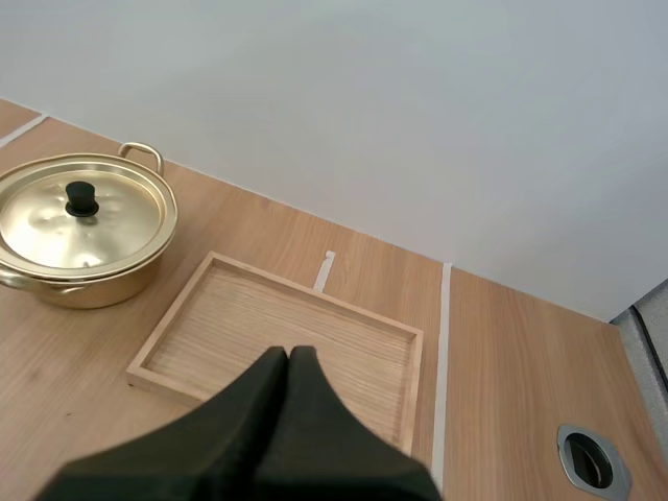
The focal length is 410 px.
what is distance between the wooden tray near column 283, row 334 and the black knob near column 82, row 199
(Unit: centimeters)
23.0 cm

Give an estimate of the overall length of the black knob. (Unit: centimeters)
3.3 cm

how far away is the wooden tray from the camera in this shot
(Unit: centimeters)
43.2 cm

